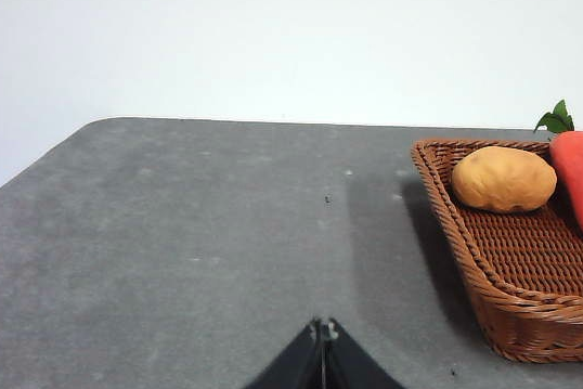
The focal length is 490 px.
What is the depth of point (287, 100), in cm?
74.2
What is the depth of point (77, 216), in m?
0.461
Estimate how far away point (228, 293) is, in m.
0.367
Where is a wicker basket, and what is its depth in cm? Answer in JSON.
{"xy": [552, 299], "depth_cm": 26.7}
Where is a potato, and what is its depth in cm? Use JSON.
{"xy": [500, 180], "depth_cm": 44.6}
